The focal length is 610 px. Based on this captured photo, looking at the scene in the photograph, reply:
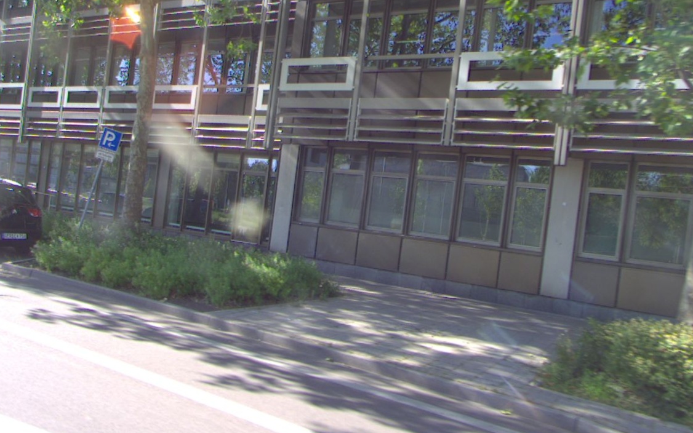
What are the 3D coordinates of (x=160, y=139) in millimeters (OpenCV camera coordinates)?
(-7208, -2870, 23195)

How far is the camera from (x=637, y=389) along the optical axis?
6855mm

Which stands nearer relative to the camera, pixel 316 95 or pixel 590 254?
pixel 590 254

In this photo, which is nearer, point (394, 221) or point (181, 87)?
point (394, 221)

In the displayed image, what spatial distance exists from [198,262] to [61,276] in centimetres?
250

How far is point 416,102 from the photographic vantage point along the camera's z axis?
1439 centimetres

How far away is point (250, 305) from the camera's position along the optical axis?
9903 millimetres

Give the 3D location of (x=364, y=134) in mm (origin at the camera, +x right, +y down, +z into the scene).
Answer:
(455, -2086, 16142)

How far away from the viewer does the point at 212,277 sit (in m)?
9.63

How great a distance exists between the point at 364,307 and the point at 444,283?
4.35 metres

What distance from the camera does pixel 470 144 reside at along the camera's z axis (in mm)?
13613

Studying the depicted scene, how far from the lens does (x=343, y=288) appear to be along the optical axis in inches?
510

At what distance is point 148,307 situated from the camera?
9222mm

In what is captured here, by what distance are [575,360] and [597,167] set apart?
23.6ft

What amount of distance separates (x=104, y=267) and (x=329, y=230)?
6.97m

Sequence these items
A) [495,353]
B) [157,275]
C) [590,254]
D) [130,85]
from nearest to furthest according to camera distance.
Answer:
[495,353]
[157,275]
[590,254]
[130,85]

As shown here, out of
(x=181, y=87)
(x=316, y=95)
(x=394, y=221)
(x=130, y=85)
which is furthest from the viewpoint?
(x=130, y=85)

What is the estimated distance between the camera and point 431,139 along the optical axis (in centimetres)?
1527

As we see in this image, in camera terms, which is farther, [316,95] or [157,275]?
[316,95]

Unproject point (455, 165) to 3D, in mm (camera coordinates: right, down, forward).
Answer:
(3133, -1394, 17660)

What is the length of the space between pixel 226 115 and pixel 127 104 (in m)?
4.17

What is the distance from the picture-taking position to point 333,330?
8.62 metres

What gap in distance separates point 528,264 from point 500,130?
3.08 metres
